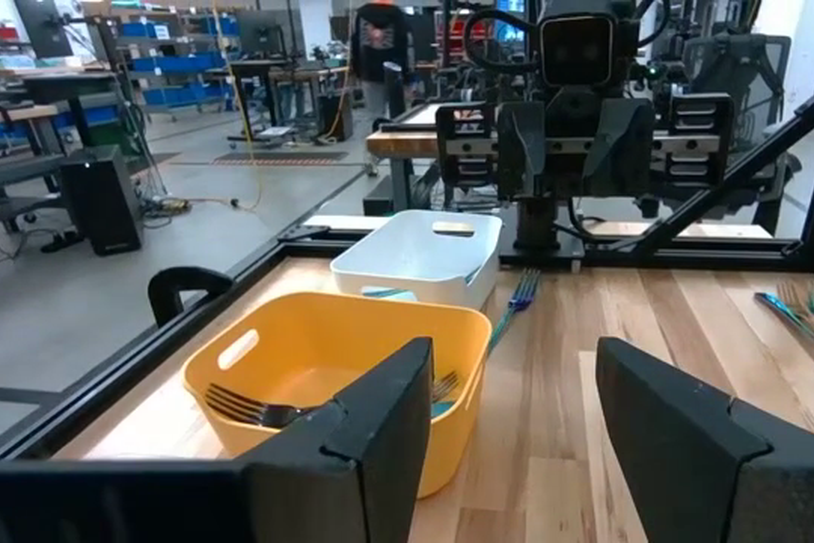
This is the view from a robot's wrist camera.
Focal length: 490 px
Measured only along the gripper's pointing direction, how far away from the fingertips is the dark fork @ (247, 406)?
23.0 centimetres.

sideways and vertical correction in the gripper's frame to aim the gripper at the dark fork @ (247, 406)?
Left by 19.2 centimetres, down by 17.4 centimetres.

